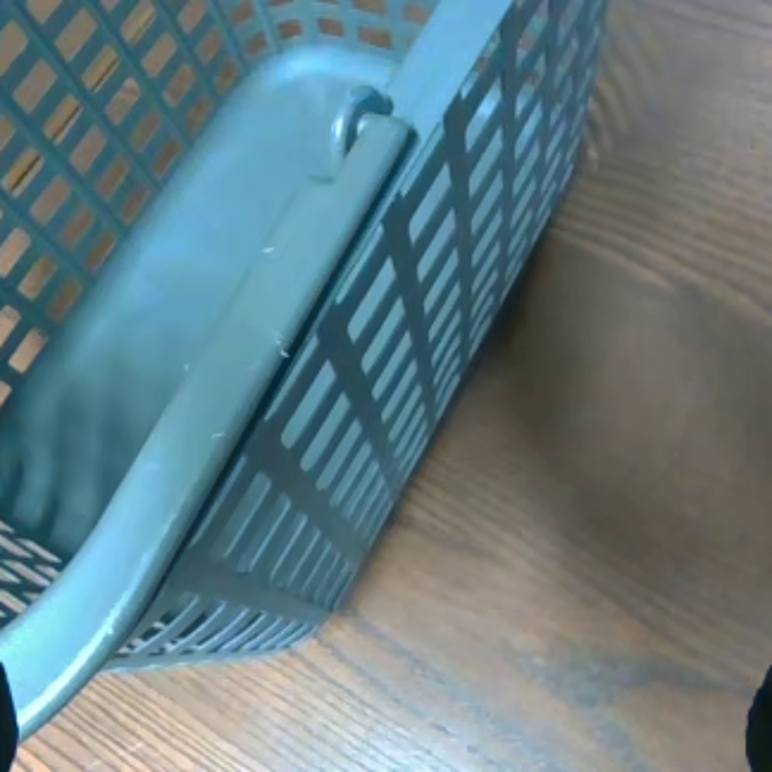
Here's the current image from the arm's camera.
distance from fingertips to the grey basket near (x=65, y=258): 0.412 m
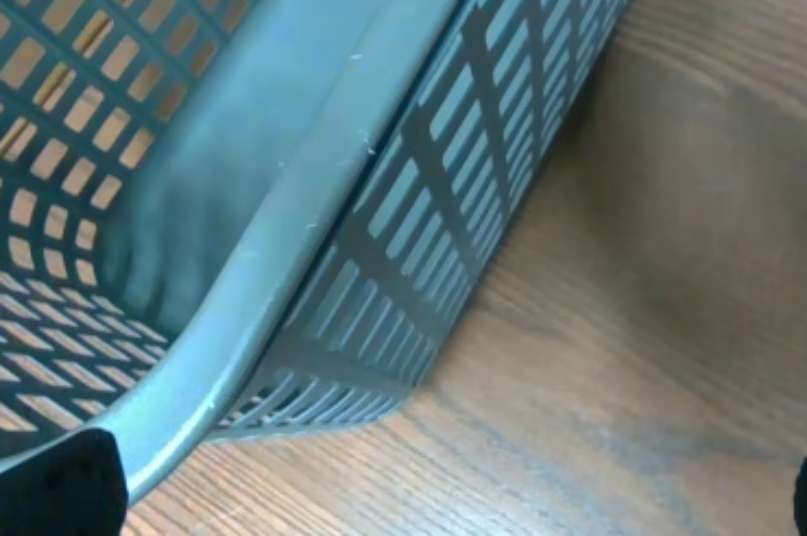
distance from fingertips to the grey basket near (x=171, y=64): 0.411 m
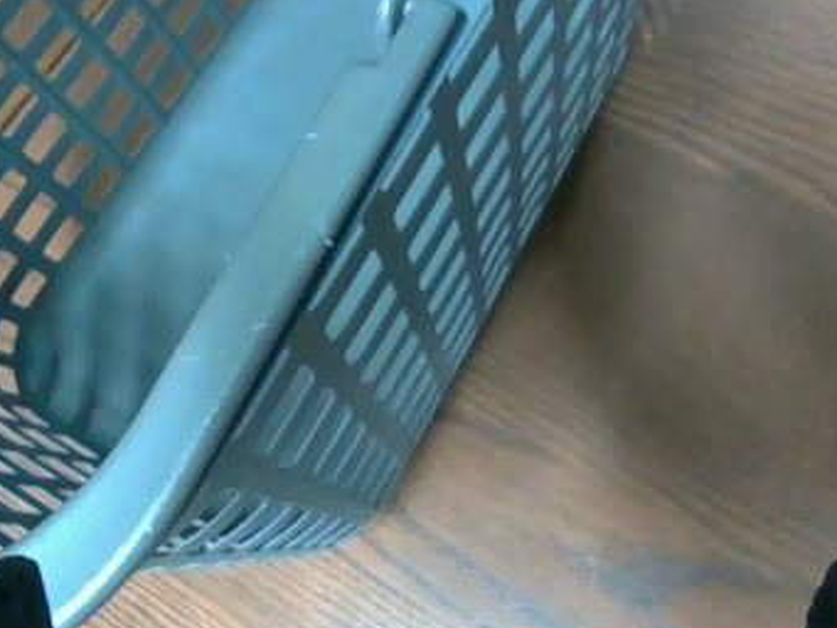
distance from fingertips to the grey basket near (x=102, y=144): 0.410 m
